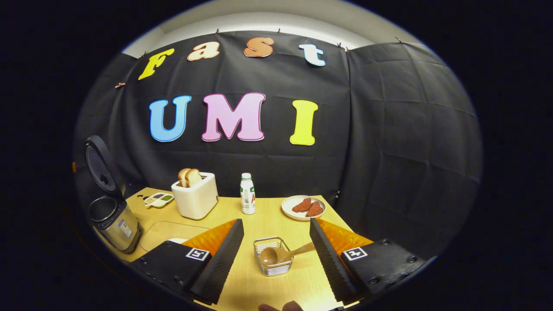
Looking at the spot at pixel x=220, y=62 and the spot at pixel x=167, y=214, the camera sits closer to the spot at pixel x=167, y=214.
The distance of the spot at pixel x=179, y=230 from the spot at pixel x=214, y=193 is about 292 millimeters.
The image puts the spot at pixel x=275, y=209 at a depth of 624 millimeters.
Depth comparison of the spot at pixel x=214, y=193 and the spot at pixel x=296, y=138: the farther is the spot at pixel x=296, y=138.
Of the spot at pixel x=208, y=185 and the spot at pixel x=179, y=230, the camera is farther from the spot at pixel x=208, y=185.
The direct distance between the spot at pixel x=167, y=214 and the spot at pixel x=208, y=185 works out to 275 millimeters.
